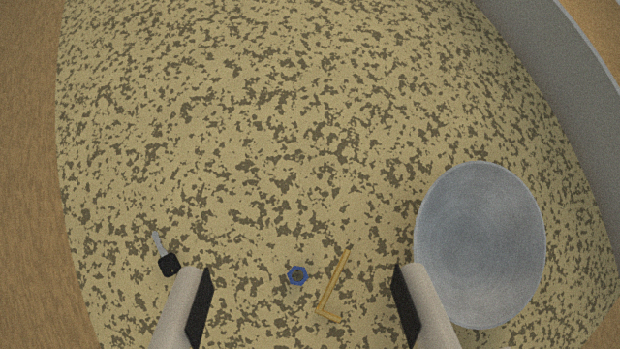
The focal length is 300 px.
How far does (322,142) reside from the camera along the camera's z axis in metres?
0.34

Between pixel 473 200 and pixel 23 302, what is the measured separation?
1.57m

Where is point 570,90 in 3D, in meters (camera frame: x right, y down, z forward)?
(0.435, -0.140, 0.363)

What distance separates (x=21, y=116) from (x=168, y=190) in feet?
5.00

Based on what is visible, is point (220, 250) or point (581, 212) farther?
point (581, 212)

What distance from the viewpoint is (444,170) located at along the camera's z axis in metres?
0.34

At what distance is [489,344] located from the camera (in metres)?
0.28

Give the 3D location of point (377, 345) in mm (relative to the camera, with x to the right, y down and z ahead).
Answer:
(71, 181, 282)

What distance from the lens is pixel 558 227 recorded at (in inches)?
12.98

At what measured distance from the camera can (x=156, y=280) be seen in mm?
288

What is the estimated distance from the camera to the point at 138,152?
0.33 meters

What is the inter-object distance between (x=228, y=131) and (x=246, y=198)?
83mm

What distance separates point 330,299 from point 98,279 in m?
0.27

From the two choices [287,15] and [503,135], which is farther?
[287,15]

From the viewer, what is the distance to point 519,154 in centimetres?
35.8

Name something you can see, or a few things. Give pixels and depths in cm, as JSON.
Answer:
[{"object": "nut", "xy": [297, 282], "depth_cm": 28.9}, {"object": "hex key", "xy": [329, 289], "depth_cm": 29.2}, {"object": "bowl", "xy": [480, 243], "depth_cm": 31.5}]

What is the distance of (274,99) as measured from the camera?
1.173 feet

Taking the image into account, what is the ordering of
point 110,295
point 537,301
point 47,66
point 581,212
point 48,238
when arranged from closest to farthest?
point 110,295 < point 537,301 < point 581,212 < point 48,238 < point 47,66
